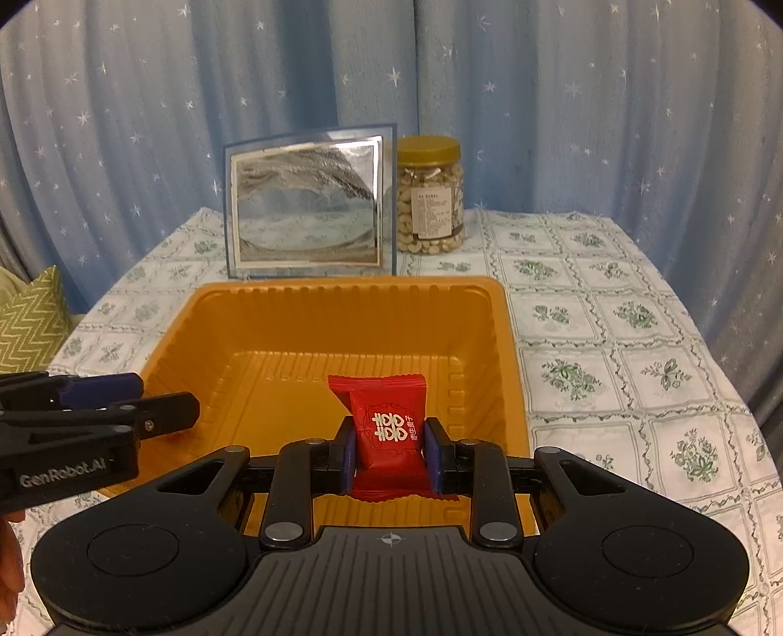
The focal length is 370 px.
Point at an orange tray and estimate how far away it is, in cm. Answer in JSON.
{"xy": [254, 350], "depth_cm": 33.2}
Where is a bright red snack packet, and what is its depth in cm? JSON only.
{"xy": [387, 407], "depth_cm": 13.1}
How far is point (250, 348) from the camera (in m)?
0.33
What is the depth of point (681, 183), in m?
0.51
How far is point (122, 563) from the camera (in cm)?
3.9
